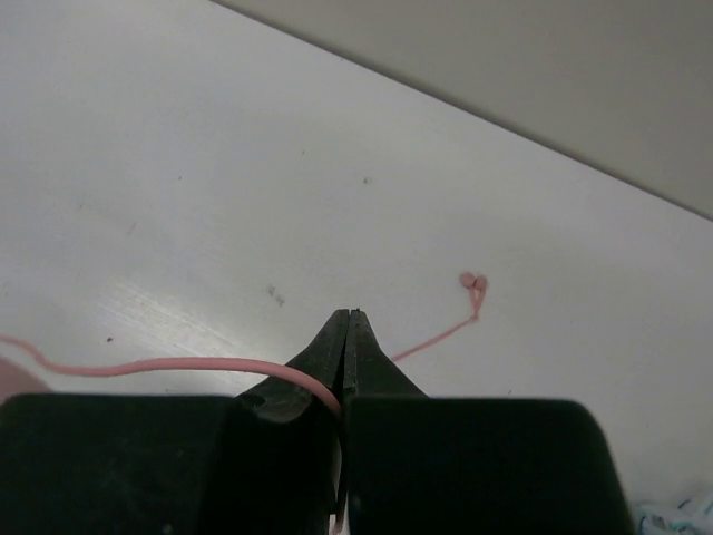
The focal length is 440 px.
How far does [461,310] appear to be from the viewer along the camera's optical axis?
471 mm

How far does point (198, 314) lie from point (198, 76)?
29.7 centimetres

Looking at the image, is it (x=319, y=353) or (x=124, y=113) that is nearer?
(x=319, y=353)

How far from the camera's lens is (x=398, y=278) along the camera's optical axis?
1.563ft

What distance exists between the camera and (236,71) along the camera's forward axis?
53.9 cm

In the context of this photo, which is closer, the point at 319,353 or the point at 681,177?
the point at 319,353

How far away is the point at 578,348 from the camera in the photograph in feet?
1.532

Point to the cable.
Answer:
(145, 366)

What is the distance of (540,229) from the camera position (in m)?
0.504

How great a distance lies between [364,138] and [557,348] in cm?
32.2

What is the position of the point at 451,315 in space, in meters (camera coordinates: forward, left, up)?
(0.468, -0.091, -0.055)

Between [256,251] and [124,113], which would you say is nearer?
[256,251]

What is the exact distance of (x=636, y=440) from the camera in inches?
17.43

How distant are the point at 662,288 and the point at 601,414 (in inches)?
6.50

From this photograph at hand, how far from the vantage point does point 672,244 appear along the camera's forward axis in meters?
0.510

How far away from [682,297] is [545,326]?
0.555ft

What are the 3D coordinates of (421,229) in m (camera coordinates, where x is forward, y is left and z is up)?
(0.495, -0.062, 0.040)

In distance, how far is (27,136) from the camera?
495 mm
